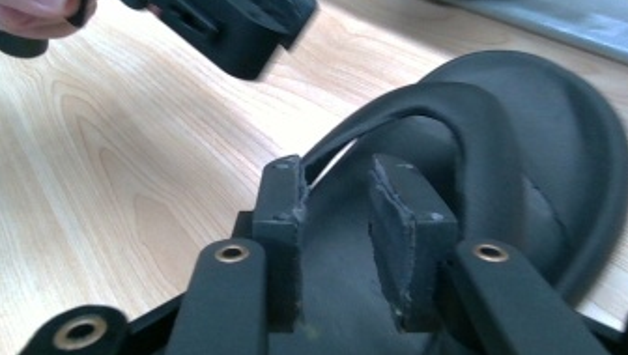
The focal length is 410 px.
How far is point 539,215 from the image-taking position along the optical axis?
0.163 metres

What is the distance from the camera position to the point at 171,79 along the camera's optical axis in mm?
302

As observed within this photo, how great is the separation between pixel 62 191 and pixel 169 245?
0.335 ft

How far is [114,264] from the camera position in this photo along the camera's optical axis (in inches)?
8.73

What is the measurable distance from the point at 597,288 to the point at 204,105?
23.7 centimetres

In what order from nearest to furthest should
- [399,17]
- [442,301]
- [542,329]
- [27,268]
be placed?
[542,329], [442,301], [27,268], [399,17]

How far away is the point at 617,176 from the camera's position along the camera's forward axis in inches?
6.53

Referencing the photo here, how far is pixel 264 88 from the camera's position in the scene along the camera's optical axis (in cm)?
27.1

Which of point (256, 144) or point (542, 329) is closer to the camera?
point (542, 329)

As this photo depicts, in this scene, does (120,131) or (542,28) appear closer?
(542,28)

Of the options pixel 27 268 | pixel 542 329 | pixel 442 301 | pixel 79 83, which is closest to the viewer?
pixel 542 329

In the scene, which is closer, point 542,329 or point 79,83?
point 542,329

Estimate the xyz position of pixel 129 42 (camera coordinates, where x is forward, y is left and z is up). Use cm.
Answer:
(34.5, 16.0, 11.8)

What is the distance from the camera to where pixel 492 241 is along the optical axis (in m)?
0.074

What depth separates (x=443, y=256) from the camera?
7.5 cm

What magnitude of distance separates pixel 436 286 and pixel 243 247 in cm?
3.6

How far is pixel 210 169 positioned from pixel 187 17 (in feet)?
0.411

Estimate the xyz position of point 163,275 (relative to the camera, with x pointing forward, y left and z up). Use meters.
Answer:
(0.210, 0.078, -0.051)

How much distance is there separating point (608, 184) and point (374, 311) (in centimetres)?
10.6

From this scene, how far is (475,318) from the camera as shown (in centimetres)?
6.1

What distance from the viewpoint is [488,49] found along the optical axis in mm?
242

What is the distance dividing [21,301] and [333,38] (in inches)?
9.87

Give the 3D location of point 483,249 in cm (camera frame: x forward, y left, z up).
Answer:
(7.3, -3.0, -1.3)
